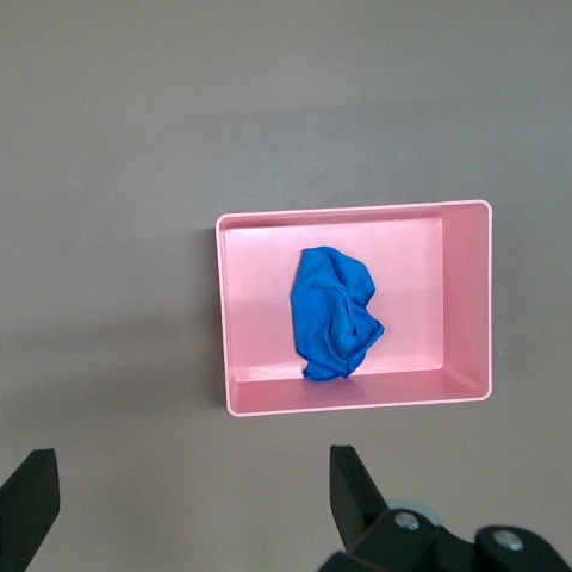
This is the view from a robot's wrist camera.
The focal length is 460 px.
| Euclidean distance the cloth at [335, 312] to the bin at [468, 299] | 0.16 metres |
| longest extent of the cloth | 0.17 metres |
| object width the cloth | 0.10 metres |
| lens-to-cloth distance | 0.60 metres |
